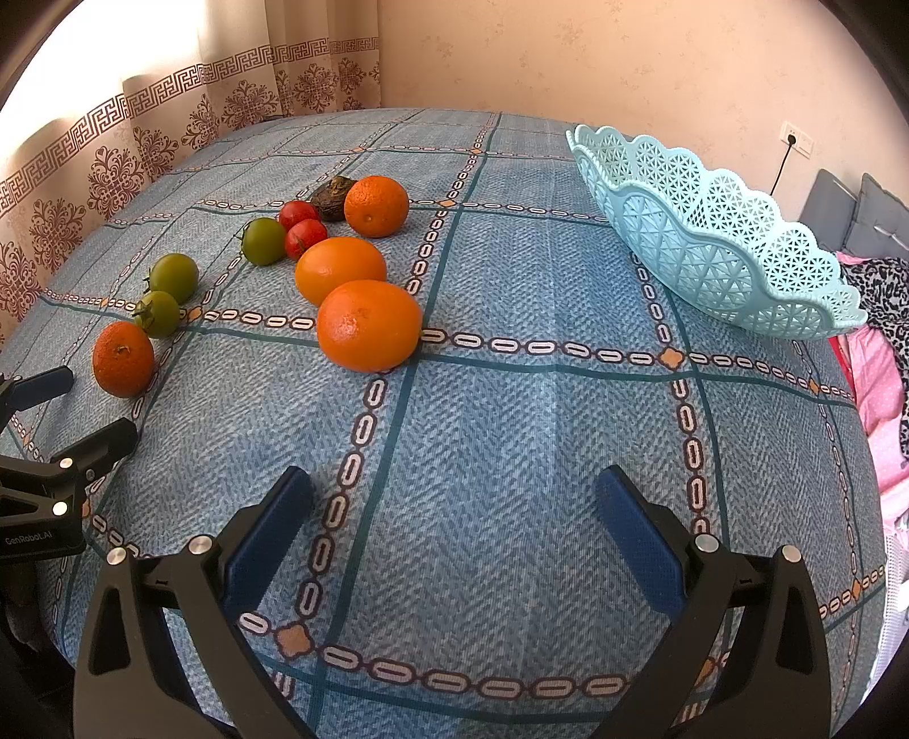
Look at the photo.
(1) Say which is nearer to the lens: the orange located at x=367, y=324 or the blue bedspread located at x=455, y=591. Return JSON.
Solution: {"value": "blue bedspread"}
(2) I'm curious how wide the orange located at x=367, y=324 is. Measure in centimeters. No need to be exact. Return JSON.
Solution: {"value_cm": 4}
